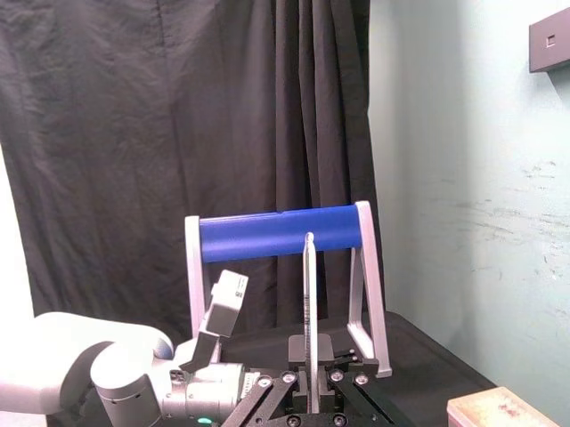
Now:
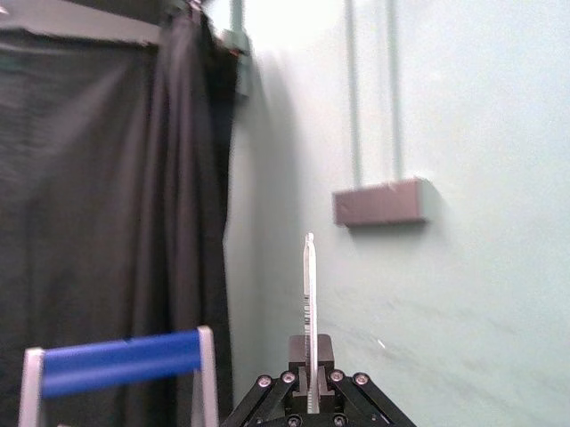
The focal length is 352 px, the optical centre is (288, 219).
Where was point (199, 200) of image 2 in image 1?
[338, 73]
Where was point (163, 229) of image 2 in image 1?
[299, 117]
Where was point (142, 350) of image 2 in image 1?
[295, 222]
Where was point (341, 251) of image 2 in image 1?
[534, 112]
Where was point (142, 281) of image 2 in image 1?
[282, 174]
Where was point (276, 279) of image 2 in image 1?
[429, 168]
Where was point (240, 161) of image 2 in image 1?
[378, 35]
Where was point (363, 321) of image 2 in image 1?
out of view
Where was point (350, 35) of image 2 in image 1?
out of view
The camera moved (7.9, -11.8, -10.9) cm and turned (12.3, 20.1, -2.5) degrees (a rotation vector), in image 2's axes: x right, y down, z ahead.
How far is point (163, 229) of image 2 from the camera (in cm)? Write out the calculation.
Match in image 1: (299, 117)
Lens distortion: small
Corrected for the turn = (299, 117) rotated by (-12.3, -20.1, 2.5) degrees = (176, 191)
Disparity in y = 191 - 229 = -38 px
Pixels from centre = 191 - 219 = -28 px
Depth = (focal length * move down - pixels from centre * move ahead) / disparity = (352 * (-11.8) - (-28) * (-10.9)) / (-38) = (-4153.6 - 305.2) / (-38) = -4458.8 / (-38) = 117.3 cm
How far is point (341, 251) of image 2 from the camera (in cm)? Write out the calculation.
Match in image 1: (534, 112)
Lens distortion: small
Corrected for the turn = (534, 112) rotated by (-12.3, -20.1, 2.5) degrees = (378, 207)
Disparity in y = 207 - 251 = -44 px
Pixels from centre = 207 - 219 = -12 px
Depth = (focal length * move down - pixels from centre * move ahead) / disparity = (352 * (-11.8) - (-12) * (-10.9)) / (-44) = (-4153.6 - 130.8) / (-44) = -4284.4 / (-44) = 97.4 cm
